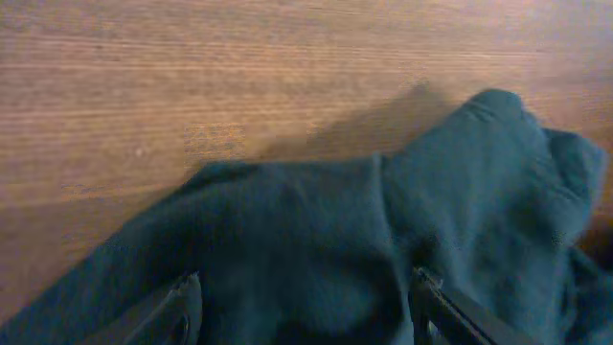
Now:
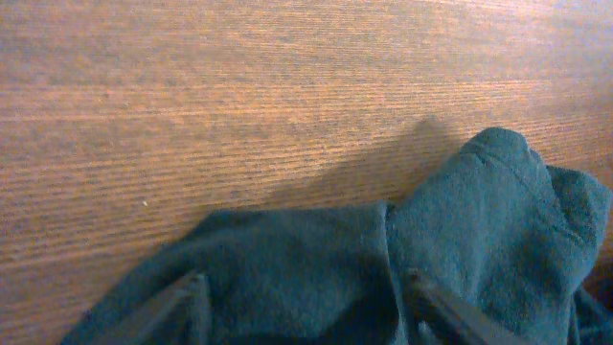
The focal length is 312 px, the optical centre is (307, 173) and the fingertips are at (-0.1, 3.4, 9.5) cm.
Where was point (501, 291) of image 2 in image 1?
[496, 247]
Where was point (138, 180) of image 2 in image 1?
[132, 130]
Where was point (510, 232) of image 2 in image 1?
[506, 188]
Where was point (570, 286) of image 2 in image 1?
[564, 238]
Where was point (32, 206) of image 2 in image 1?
[23, 149]
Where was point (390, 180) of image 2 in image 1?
[384, 141]
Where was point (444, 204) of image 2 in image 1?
[440, 157]
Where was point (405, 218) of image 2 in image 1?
[399, 167]
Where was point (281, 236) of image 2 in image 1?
[276, 190]
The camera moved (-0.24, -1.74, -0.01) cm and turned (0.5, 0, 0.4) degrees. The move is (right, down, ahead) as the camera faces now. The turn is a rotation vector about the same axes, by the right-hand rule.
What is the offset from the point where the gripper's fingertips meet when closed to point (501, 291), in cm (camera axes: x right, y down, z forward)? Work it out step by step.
Match in image 1: (496, 247)
Lens distortion: small
With the camera's turn undone = (496, 247) rotated by (-0.5, 0, -0.4) degrees = (497, 249)
Disparity in y = 249 - 291 = -42 px
Pixels from centre = 249 - 173 = 76 px
Depth = (focal length * move down - pixels from centre * move ahead) / disparity = (312 * (-1.74) - 76 * (-0.01)) / (-42) = (-542.88 - (-0.76)) / (-42) = -542.12 / (-42) = 12.9 cm
Right of the camera = (x - centre x) * depth / focal length = (501 - 307) * 12.9 / 312 = 8.0 cm
Down from the camera = (y - centre y) * depth / focal length = (291 - 173) * 12.9 / 312 = 4.9 cm
From the fingertips = (right, down, depth) - fingertips = (8.0, 4.9, 12.9) - (-0.1, 3.4, 9.5) = (8.1, 1.5, 3.4) cm
Is that point where the fingertips would close? no
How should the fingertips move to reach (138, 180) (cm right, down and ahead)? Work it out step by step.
Match in image 1: (132, 130)
Lens distortion: small
With the camera's turn undone = (132, 130) rotated by (-0.5, 0, -0.4) degrees = (132, 134)
Disparity in y = 134 - 180 = -46 px
Pixels from centre = 134 - 173 = -39 px
Depth = (focal length * move down - pixels from centre * move ahead) / disparity = (312 * (-1.74) - (-39) * (-0.01)) / (-46) = (-542.88 - 0.39) / (-46) = -543.27 / (-46) = 11.8 cm
Right of the camera = (x - centre x) * depth / focal length = (138 - 307) * 11.8 / 312 = -6.4 cm
Down from the camera = (y - centre y) * depth / focal length = (180 - 173) * 11.8 / 312 = 0.3 cm
From the fingertips = (right, down, depth) - fingertips = (-6.4, 0.3, 11.8) - (-0.1, 3.4, 9.5) = (-6.3, -3.1, 2.3) cm
Is that point where the fingertips would close? no
